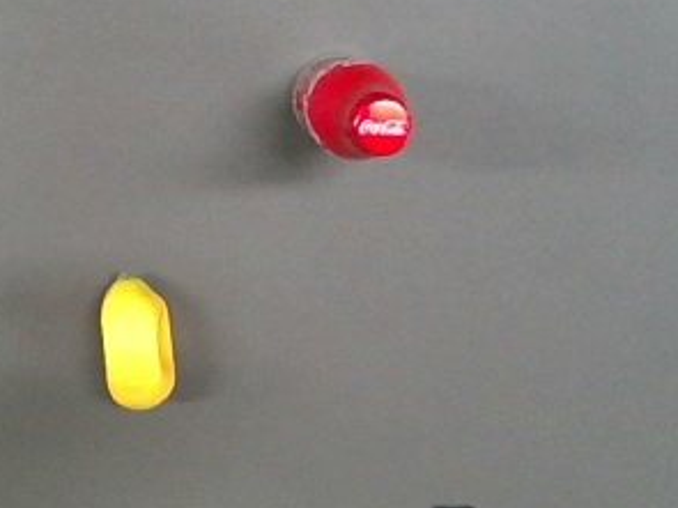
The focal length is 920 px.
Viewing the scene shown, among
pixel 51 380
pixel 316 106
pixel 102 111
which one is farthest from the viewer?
pixel 51 380

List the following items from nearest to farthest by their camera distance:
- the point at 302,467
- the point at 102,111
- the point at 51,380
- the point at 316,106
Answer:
1. the point at 316,106
2. the point at 102,111
3. the point at 51,380
4. the point at 302,467

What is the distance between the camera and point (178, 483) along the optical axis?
2.062ft

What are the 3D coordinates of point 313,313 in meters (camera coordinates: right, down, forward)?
(-0.017, 0.039, 0.611)

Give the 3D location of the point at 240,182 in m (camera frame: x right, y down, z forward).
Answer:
(-0.063, -0.045, 0.579)

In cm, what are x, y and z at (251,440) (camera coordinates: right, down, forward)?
(-6.0, 12.8, 62.8)

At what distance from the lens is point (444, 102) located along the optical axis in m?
0.587

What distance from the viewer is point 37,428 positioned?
60.4 centimetres

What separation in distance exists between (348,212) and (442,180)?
6.4 cm

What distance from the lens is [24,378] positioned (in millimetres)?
592

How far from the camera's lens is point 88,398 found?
0.604 metres

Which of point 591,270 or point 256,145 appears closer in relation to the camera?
point 256,145

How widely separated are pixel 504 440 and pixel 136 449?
0.254m

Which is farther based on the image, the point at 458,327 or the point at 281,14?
the point at 458,327

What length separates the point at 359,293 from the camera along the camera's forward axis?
24.10 inches

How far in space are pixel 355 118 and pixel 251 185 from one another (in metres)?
0.139

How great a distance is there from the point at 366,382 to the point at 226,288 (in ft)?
0.386

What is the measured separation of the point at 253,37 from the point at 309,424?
10.35 inches

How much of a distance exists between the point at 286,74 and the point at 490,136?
138 mm

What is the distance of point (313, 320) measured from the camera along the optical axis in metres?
0.612

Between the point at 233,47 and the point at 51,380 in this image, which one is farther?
the point at 51,380

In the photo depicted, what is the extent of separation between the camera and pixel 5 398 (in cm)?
59.5

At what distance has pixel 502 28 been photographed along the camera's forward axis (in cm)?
58.1
